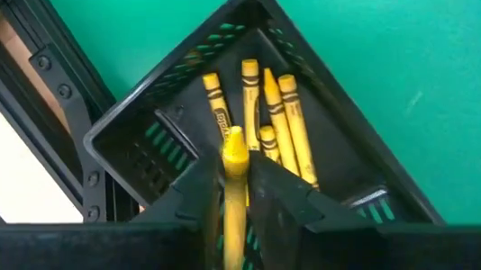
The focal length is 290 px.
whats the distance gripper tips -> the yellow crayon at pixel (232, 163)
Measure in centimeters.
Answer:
2.0 centimeters.
